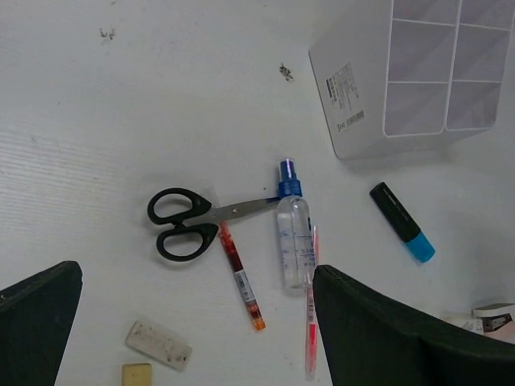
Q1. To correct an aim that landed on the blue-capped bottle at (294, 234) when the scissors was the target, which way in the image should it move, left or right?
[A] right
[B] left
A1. B

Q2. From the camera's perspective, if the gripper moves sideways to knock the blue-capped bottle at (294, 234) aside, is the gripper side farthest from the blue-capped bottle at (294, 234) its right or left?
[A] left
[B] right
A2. A

